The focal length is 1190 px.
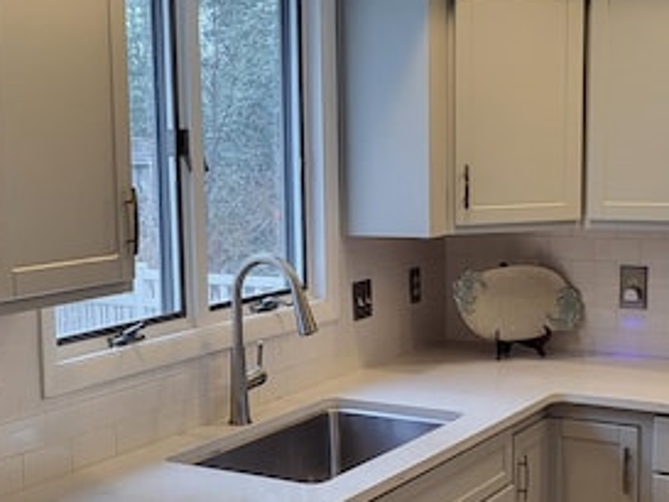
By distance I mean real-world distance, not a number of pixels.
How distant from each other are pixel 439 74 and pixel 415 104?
0.39ft

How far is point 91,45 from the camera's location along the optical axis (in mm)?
2148

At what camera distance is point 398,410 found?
10.3ft

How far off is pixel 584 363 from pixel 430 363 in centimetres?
47

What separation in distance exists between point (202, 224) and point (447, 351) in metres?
1.26

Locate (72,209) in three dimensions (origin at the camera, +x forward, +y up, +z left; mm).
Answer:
(2116, 75, 472)

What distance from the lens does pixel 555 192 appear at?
11.7 ft

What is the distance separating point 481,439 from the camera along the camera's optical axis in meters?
2.90

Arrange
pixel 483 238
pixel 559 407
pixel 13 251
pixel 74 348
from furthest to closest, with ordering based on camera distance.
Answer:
1. pixel 483 238
2. pixel 559 407
3. pixel 74 348
4. pixel 13 251

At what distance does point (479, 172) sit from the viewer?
3535mm

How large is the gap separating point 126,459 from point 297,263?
979mm

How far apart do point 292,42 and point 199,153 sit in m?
0.61

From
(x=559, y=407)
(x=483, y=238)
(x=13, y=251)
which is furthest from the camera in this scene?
(x=483, y=238)

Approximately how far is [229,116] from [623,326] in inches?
59.8

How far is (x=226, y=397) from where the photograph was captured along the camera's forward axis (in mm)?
3039

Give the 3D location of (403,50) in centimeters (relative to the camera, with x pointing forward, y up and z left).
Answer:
(341, 56, -19)

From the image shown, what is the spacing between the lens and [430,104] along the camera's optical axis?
3.39 metres

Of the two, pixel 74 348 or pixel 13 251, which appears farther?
pixel 74 348

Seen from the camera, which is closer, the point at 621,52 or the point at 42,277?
the point at 42,277

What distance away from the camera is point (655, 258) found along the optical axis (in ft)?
12.6

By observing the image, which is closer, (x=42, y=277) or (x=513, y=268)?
(x=42, y=277)

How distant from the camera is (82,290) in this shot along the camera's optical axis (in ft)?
7.05

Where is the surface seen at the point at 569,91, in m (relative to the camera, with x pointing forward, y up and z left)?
(3.57, 0.46, -0.68)
